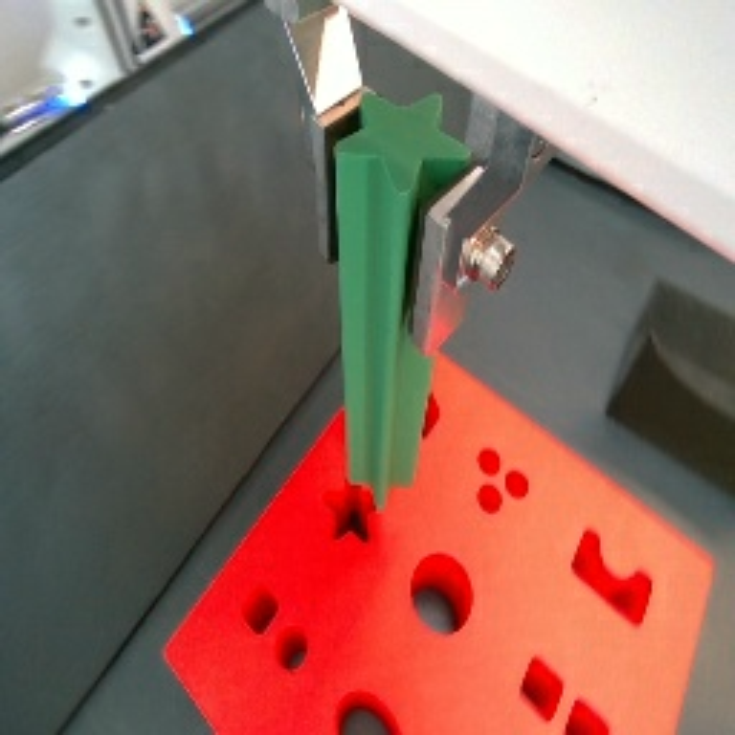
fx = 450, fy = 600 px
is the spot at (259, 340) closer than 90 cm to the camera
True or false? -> True
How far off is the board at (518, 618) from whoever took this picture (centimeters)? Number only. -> 25.2
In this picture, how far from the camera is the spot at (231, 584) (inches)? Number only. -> 10.3
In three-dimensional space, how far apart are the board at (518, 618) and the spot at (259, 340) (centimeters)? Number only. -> 23.0
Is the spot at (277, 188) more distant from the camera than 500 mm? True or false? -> False
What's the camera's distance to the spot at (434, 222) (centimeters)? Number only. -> 11.3
